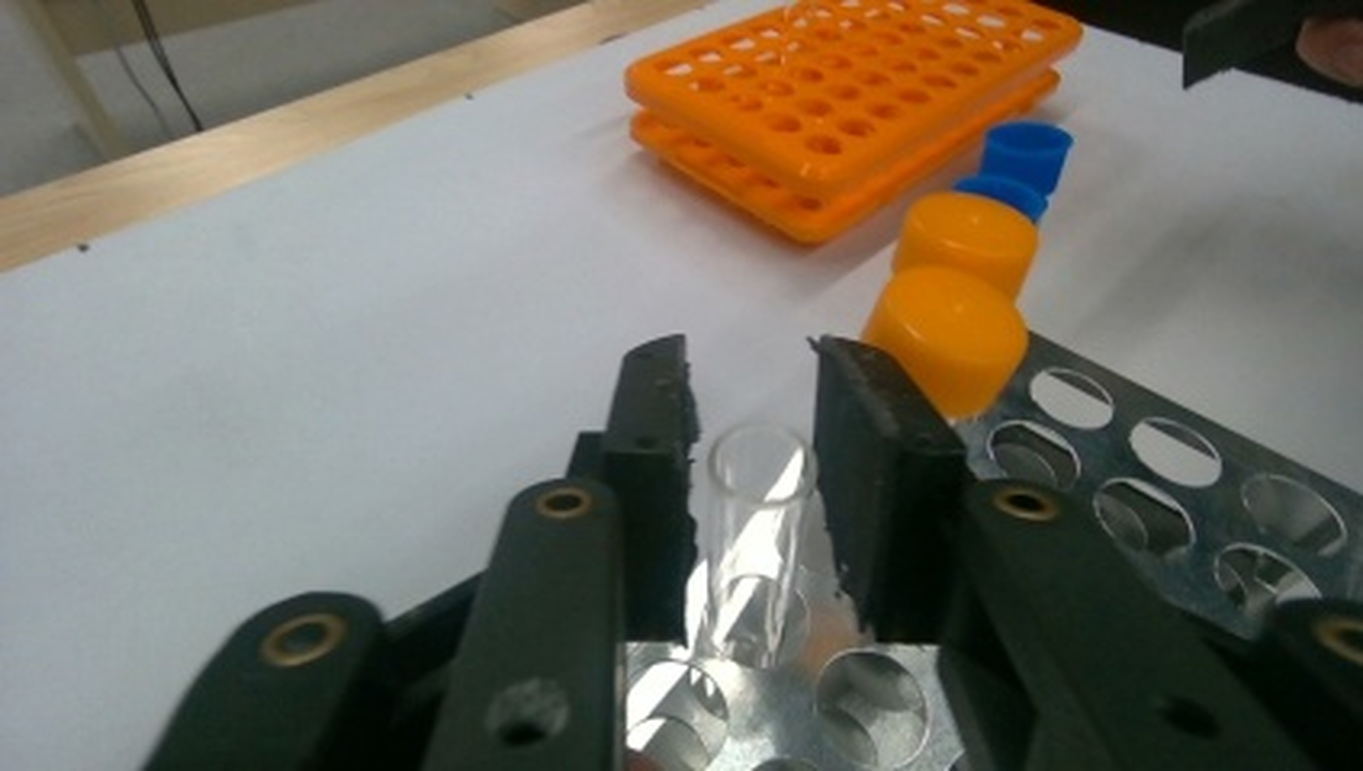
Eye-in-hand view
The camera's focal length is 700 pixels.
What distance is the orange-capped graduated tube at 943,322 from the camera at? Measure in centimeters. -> 7.9 centimetres
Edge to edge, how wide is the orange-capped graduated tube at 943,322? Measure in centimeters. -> 1.7 centimetres
